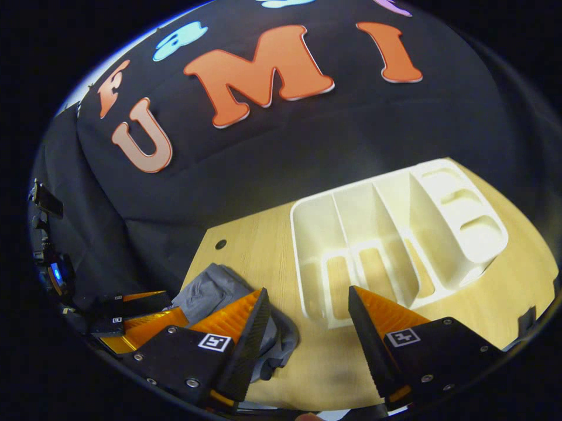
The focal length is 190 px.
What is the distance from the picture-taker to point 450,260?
19.6 cm

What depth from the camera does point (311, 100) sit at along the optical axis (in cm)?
42.1

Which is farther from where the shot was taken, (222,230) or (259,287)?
(222,230)

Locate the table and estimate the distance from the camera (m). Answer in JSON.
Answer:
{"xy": [259, 256], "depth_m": 0.548}

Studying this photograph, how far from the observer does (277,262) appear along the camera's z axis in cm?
49.7

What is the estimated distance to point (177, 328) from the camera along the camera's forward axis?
69 millimetres

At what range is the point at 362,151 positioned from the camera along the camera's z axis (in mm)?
534

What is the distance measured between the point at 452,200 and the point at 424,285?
0.619 ft

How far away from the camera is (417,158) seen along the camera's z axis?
528mm

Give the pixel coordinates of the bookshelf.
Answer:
(394, 234)

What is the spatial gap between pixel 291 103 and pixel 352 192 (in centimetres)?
32.6

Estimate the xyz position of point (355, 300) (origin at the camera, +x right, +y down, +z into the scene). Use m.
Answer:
(0.053, 0.076, 0.116)

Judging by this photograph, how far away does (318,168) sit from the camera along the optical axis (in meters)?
0.597

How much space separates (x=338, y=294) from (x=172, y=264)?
0.858 m

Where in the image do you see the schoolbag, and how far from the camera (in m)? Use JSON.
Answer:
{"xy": [207, 286], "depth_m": 0.441}

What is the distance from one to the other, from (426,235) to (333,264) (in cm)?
21.7

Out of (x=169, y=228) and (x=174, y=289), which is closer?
(x=169, y=228)

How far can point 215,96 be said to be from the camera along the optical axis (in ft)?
1.343

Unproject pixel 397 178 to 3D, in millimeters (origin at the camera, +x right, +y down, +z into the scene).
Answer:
(214, -71, 298)

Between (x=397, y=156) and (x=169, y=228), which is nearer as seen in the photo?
(x=397, y=156)
